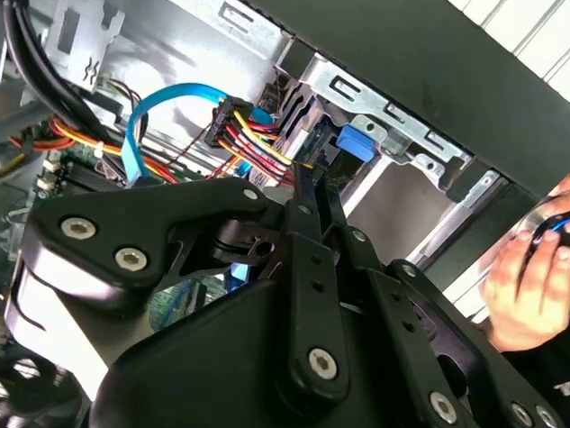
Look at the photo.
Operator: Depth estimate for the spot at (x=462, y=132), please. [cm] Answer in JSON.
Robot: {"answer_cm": 14.3}
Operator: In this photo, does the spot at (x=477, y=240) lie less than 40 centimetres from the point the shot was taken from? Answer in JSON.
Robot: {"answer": true}
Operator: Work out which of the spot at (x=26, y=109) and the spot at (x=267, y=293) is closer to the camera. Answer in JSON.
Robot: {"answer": "spot at (x=267, y=293)"}
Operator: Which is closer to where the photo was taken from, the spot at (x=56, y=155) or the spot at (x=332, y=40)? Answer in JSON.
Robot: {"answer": "spot at (x=332, y=40)"}
